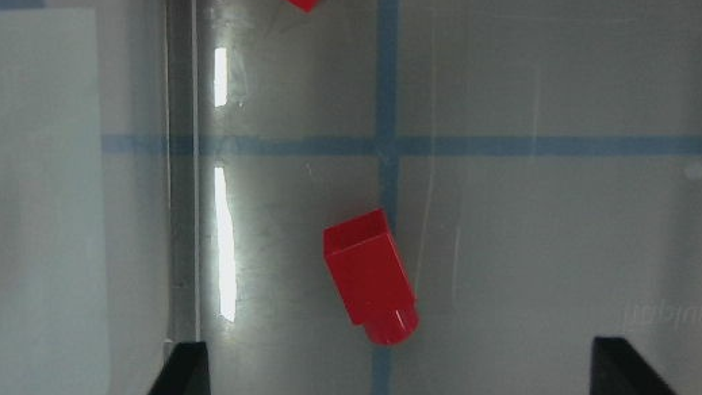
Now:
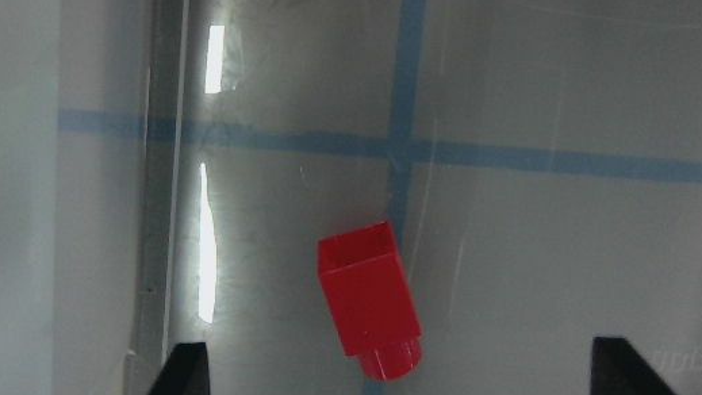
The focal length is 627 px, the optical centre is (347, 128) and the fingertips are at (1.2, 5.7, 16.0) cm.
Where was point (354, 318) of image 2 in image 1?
[357, 291]
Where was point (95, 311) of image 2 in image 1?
[137, 304]
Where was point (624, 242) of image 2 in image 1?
[593, 212]
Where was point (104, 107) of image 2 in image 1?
[133, 130]
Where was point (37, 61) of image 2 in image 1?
[83, 95]
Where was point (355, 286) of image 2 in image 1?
[355, 263]
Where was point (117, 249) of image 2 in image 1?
[150, 251]
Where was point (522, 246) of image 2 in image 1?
[503, 222]
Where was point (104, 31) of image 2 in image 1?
[130, 67]
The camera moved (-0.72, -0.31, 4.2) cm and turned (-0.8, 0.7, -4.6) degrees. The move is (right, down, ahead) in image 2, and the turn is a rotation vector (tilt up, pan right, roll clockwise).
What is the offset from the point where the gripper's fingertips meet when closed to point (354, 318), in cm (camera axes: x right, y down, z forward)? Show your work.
Same point in image 1: (357, 291)
Lens distortion: small
Without the rotation = (357, 291) rotated by (0.8, -0.7, 4.6) degrees = (337, 282)
Shift in y = 282 - 318 = -36 px
Pixels from centre = 282 - 128 = 154 px
Depth = (focal length * move down - pixels from centre * move ahead) / shift = (627 * (-0.31) - 154 * 4.2) / (-36) = (-194.37 - 646.8) / (-36) = -841.17 / (-36) = 23.4 cm
Right of the camera = (x - centre x) * depth / focal length = (354 - 347) * 23.4 / 627 = 0.3 cm
Down from the camera = (y - centre y) * depth / focal length = (318 - 128) * 23.4 / 627 = 7.1 cm
From the fingertips = (right, down, depth) - fingertips = (0.3, 7.1, 23.4) - (1.2, 5.7, 16.0) = (-0.9, 1.4, 7.4) cm
Between the fingers? no
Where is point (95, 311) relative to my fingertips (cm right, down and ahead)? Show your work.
Same point in image 1: (137, 304)
Lens distortion: small
Without the rotation = (137, 304) rotated by (0.8, -0.7, 4.6) degrees = (116, 278)
Shift in y = 278 - 311 = -33 px
Pixels from centre = 278 - 128 = 150 px
Depth = (focal length * move down - pixels from centre * move ahead) / shift = (627 * (-0.31) - 150 * 4.2) / (-33) = (-194.37 - 630) / (-33) = -824.37 / (-33) = 25.0 cm
Right of the camera = (x - centre x) * depth / focal length = (95 - 347) * 25.0 / 627 = -10.0 cm
Down from the camera = (y - centre y) * depth / focal length = (311 - 128) * 25.0 / 627 = 7.3 cm
From the fingertips = (right, down, depth) - fingertips = (-10.0, 7.3, 25.0) - (1.2, 5.7, 16.0) = (-11.2, 1.6, 9.0) cm
Between the fingers? no
